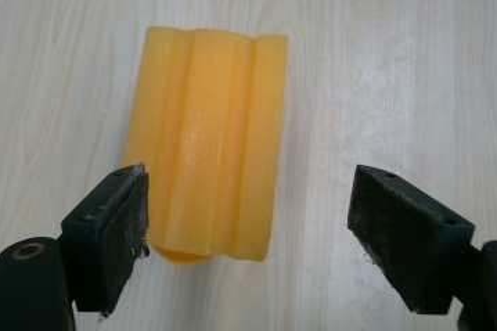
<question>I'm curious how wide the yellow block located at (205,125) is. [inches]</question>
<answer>I'd estimate 3 inches.</answer>
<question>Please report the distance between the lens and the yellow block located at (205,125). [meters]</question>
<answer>I'd say 0.14 meters.</answer>
